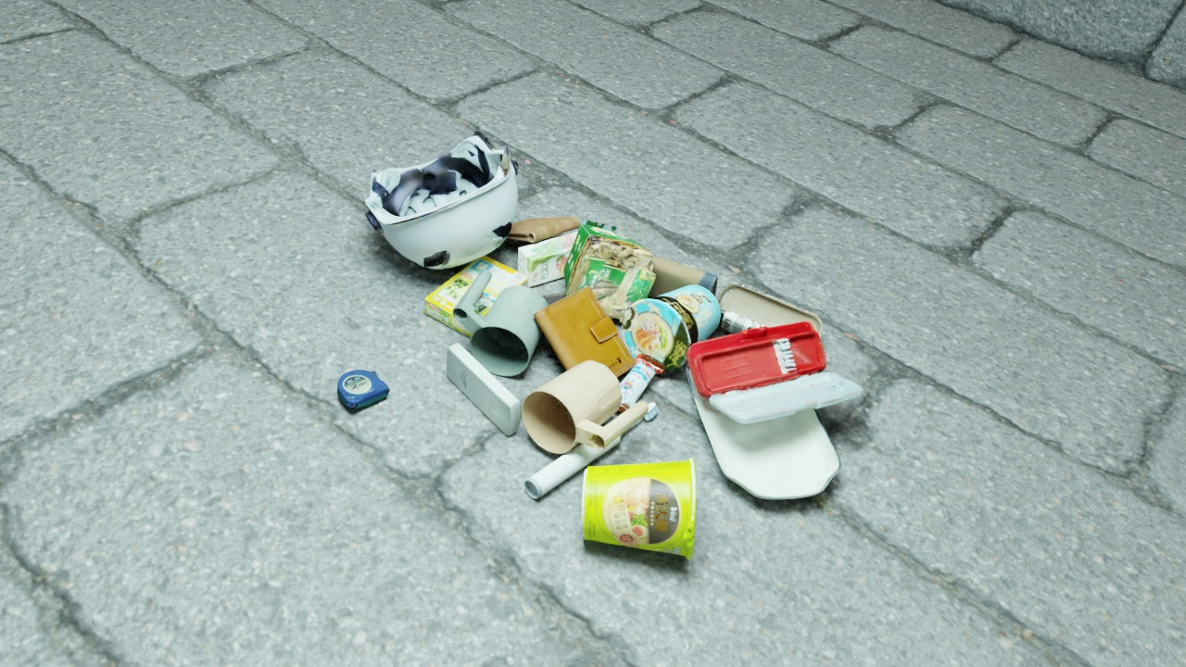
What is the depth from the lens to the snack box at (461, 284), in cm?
123.1
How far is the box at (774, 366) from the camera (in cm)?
111.4
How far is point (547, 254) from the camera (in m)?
1.28
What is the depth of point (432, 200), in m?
1.19
